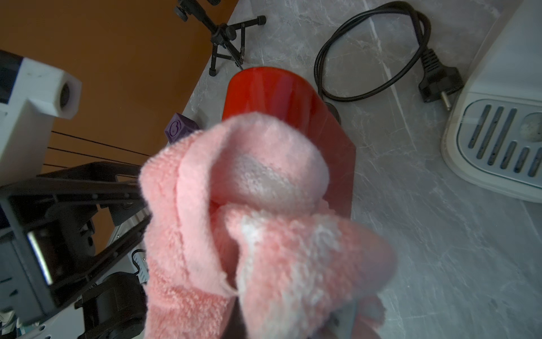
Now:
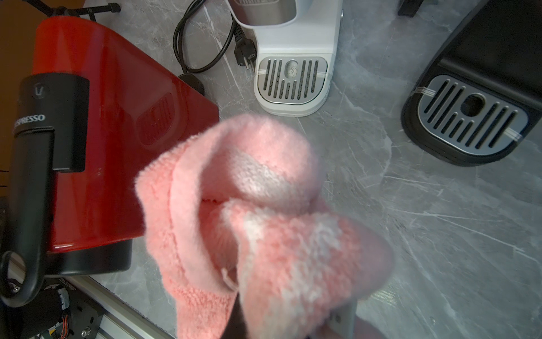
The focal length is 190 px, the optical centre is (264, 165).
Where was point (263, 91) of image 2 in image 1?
[468, 149]
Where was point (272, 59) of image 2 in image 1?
[495, 104]
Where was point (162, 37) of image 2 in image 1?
[307, 54]
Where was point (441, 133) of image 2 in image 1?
out of view
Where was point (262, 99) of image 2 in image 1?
[462, 161]
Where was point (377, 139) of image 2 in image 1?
out of view
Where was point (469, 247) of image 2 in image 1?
out of view
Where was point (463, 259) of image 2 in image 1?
out of view
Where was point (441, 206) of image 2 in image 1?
out of view
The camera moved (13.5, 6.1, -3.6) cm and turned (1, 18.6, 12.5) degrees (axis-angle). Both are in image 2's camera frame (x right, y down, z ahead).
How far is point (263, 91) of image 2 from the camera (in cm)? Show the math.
In image 1: (468, 149)
Lens distortion: small
With the camera's turn undone = (468, 149) rotated by (-1, -18.6, -12.5) degrees = (361, 127)
Disparity in x = 361 - 263 = 98 px
Pixels from centre = 361 - 264 = 97 px
Depth = (focal length * move right - pixels from centre * move ahead) / disparity = (190 * 13.5 - 97 * (-3.6)) / 98 = (2565 - (-349.2)) / 98 = 2914.2 / 98 = 29.7 cm
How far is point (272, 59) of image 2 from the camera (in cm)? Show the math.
In image 1: (495, 104)
Lens distortion: small, but non-square pixels can throw off triangulation
Estimated depth ≈ 29.9 cm
